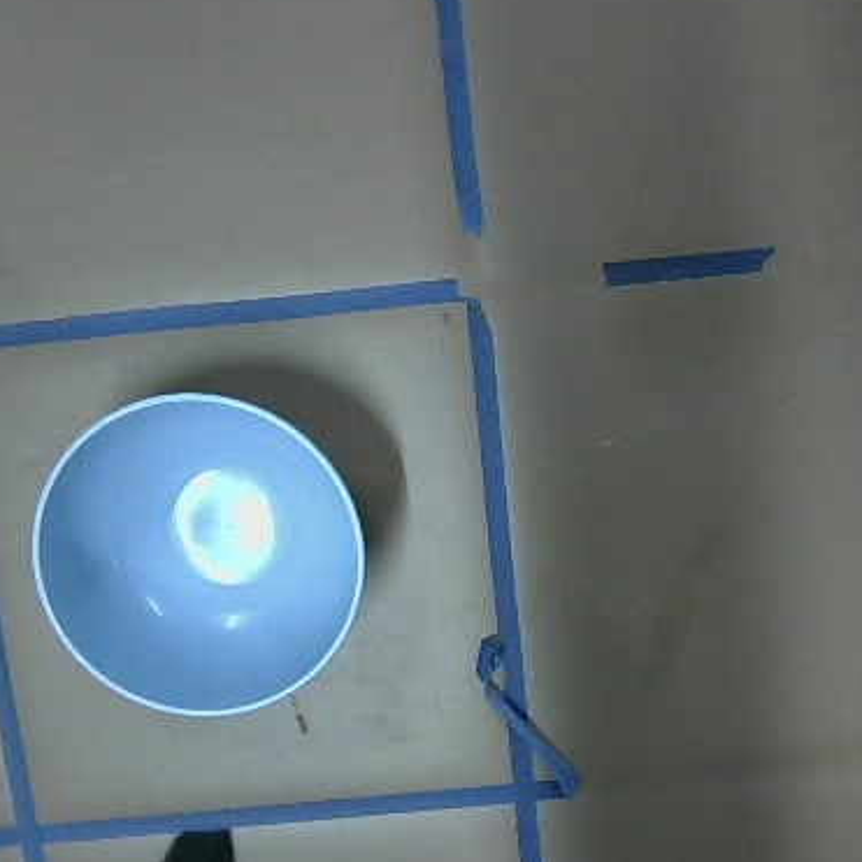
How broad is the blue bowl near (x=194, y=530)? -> 138 millimeters
